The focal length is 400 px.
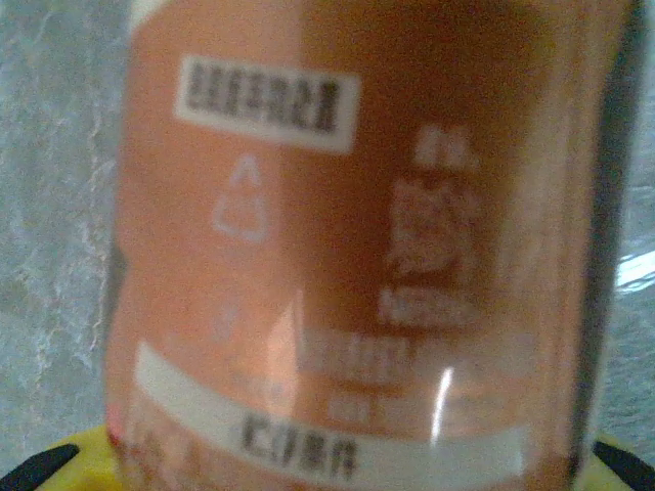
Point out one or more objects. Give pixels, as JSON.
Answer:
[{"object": "orange-labelled bottle", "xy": [338, 235]}]

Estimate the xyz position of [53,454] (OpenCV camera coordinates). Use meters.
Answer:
(-0.042, 0.032, 0.062)

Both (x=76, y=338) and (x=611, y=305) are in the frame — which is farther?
(x=76, y=338)

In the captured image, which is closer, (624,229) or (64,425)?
(624,229)

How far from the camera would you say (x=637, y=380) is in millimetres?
79

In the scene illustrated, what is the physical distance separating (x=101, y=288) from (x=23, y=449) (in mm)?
107

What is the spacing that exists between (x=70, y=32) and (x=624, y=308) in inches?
4.57

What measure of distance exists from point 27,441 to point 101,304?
0.094 m

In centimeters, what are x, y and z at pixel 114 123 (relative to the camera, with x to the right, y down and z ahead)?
(-4.3, -2.5, 8.2)

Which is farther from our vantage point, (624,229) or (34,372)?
(34,372)

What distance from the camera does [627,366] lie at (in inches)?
3.09

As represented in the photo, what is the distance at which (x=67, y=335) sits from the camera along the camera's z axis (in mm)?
118

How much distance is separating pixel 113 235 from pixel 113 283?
1.3 cm

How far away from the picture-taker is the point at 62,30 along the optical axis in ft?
0.249

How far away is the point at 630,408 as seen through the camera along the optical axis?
83 millimetres

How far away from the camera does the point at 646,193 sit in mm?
64

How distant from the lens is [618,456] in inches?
2.22

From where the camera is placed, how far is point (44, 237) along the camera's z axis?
0.102 meters
